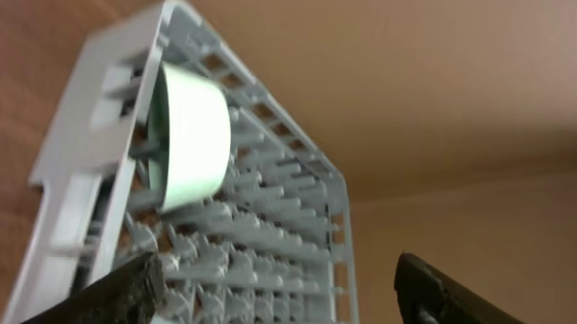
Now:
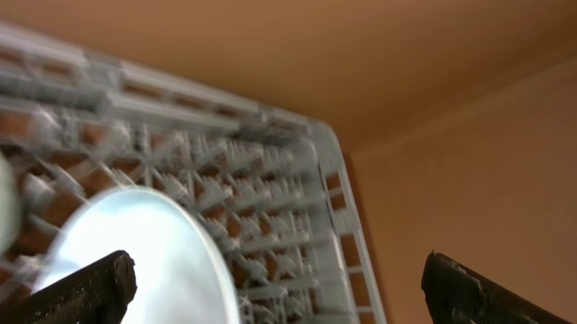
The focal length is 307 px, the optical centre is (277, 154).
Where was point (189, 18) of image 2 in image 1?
[320, 79]
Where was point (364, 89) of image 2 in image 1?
[380, 158]
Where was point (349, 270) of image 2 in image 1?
[336, 291]
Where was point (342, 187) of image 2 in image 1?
[344, 227]
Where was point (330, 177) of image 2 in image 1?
[334, 216]
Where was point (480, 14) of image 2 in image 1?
[470, 138]
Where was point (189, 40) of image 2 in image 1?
[306, 90]
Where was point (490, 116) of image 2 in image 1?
[447, 205]
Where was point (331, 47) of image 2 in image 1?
[382, 126]
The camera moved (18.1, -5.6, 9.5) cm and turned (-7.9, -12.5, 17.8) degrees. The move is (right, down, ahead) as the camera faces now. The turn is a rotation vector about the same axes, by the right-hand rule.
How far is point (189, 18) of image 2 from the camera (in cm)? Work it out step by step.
Match in image 1: (320, 79)
Lens distortion: small
Without the rotation = (320, 79) rotated by (7.9, 12.5, -17.8) degrees = (359, 6)
Shift in x = 359 − 189 = 170 px
Pixels from centre = 359 − 277 = 82 px
Depth = (focal length × move right − pixels from centre × move ahead) / shift = (307 × 18.1 − 82 × 9.5) / 170 = (5556.7 − 779) / 170 = 4777.7 / 170 = 28.1 cm
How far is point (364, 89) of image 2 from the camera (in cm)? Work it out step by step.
Match in image 1: (380, 158)
Lens distortion: small
Without the rotation = (380, 158) rotated by (7.9, 12.5, -17.8) degrees = (452, 67)
Shift in x = 452 − 364 = 88 px
Pixels from centre = 452 − 277 = 175 px
Depth = (focal length × move right − pixels from centre × move ahead) / shift = (307 × 18.1 − 175 × 9.5) / 88 = (5556.7 − 1662.5) / 88 = 3894.2 / 88 = 44.3 cm
